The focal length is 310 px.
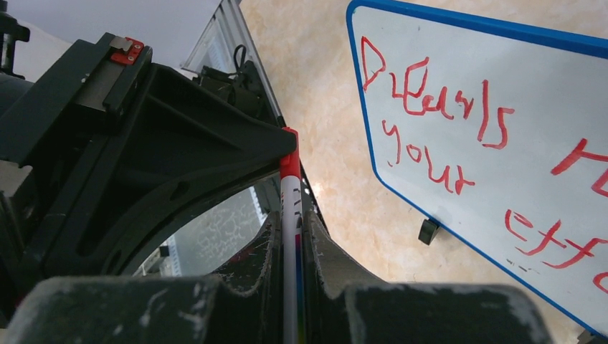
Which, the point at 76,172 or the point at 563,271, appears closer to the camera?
the point at 76,172

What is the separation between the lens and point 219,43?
695mm

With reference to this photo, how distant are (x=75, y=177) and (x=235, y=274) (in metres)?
0.057

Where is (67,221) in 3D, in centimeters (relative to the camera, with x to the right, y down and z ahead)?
(-6.2, 1.2, 8.0)

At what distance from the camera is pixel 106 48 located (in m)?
0.116

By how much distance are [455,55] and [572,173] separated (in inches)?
3.46

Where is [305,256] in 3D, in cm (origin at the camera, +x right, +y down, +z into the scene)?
(0.0, 2.3, 8.6)

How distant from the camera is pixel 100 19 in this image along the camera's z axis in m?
0.638

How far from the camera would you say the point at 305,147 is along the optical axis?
49.0 cm

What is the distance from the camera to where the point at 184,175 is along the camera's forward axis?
0.370ft

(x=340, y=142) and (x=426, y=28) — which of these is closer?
(x=426, y=28)

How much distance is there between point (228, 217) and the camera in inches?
24.52

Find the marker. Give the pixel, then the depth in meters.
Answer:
(290, 205), 0.141 meters

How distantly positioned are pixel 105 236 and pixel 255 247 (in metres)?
0.041

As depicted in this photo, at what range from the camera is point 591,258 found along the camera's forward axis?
0.186 meters

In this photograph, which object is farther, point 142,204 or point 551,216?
point 551,216

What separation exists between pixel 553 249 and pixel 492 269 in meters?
0.102

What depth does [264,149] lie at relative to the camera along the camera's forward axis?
15.4cm
